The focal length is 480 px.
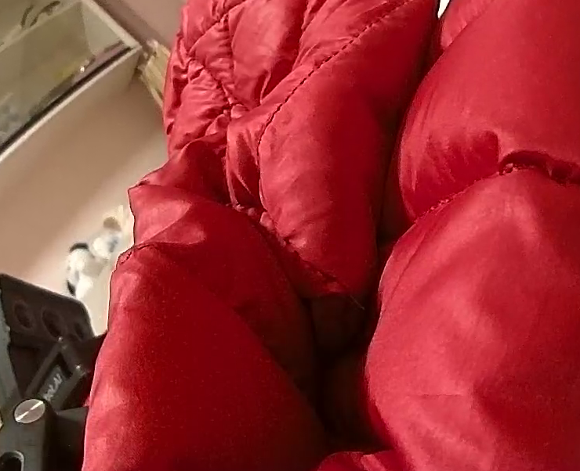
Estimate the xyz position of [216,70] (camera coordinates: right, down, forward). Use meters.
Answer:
(-0.020, -0.041, 0.119)

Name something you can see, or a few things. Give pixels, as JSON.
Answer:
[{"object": "red jacket", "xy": [491, 226]}]

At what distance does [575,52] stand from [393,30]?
0.039m

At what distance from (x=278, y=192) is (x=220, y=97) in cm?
4.0

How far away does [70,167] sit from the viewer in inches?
66.55

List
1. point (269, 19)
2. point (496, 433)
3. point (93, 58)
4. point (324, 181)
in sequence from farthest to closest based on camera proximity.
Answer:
point (93, 58), point (269, 19), point (324, 181), point (496, 433)

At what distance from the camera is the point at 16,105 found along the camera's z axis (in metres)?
1.491

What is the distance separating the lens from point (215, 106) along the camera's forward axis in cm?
11.8

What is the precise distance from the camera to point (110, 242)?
1573mm

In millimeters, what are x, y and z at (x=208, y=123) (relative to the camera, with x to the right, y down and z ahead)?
(-21, -27, 119)

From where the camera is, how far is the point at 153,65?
181.2cm

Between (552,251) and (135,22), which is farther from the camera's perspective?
(135,22)

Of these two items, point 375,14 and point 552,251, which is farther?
point 375,14

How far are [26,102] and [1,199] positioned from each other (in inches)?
13.64

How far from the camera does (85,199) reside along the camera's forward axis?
1674mm

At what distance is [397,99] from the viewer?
9.0cm

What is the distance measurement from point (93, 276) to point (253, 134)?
153.5 cm

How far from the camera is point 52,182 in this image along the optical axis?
163.5cm
